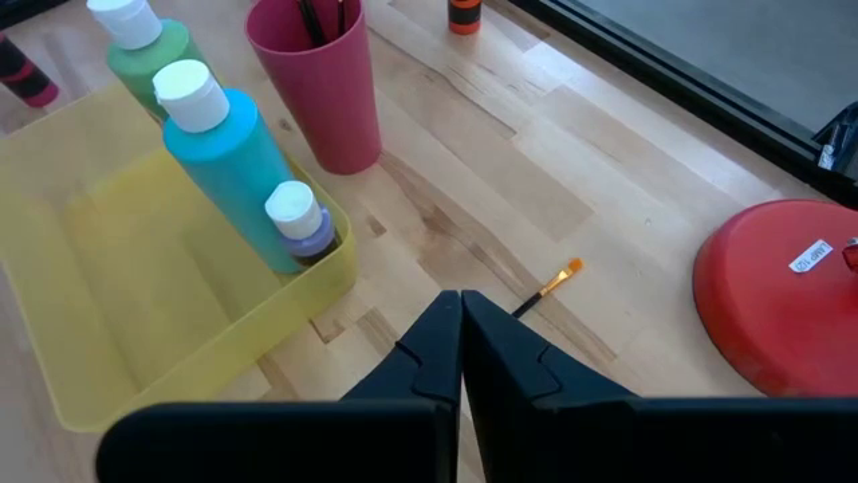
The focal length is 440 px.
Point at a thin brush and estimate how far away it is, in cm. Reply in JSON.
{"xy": [577, 263], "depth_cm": 31.5}
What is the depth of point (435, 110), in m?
0.399
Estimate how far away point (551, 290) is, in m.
0.308
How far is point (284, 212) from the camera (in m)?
0.230
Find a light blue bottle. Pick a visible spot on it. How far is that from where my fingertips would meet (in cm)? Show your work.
Where the fingertips would meet: at (468, 312), depth ~ 10.9 cm
Light blue bottle: at (219, 140), depth ~ 21.0 cm
Ahead = object depth - fingertip depth = 21.0 - 10.9 = 10.1 cm
Right of the fingertips ~ -11.0 cm
Down from the fingertips ~ -6.6 cm
Distance = sqrt(ahead**2 + right**2 + down**2) = sqrt(10.1**2 + (-11.0)**2 + (-6.6)**2) = 16.3 cm
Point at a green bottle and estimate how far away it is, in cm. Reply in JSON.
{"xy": [153, 42], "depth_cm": 24.6}
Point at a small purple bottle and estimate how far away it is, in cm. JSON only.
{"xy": [302, 220], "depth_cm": 23.2}
